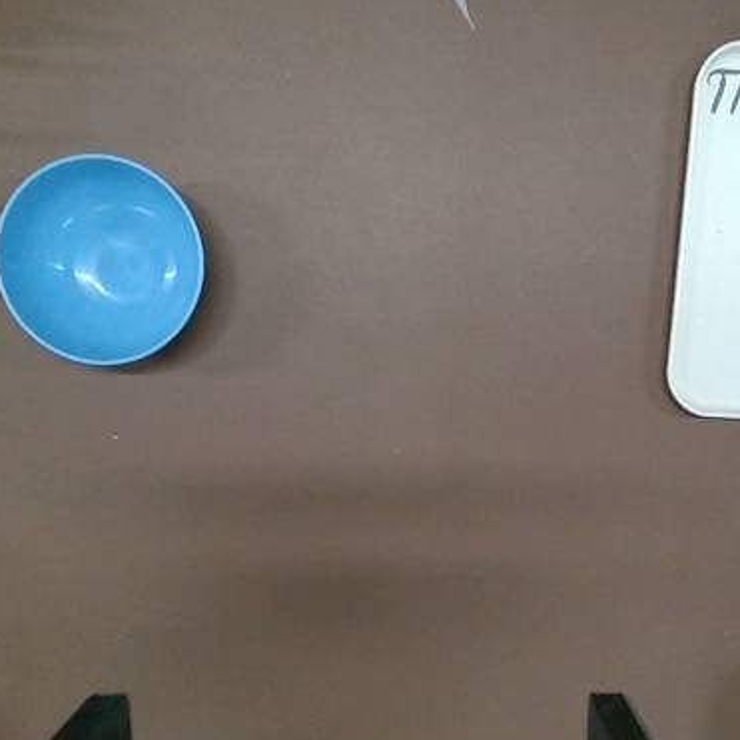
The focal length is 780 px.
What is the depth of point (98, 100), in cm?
53.1
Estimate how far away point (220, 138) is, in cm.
53.7
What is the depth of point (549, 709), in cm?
59.9
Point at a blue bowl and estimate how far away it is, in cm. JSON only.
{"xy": [96, 254], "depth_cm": 53.3}
